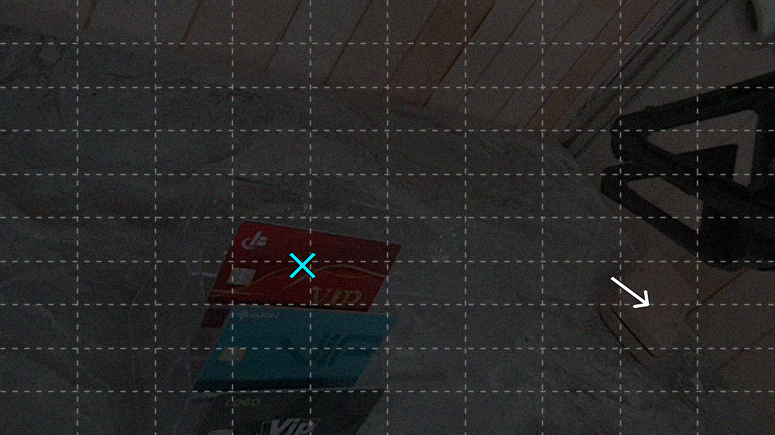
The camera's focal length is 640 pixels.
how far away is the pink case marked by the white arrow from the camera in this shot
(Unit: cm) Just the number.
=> 60.2
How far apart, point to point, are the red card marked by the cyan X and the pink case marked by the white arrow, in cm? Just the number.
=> 41.3
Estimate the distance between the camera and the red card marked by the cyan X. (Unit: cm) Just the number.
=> 28.6
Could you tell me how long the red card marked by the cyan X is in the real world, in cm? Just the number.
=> 8.0
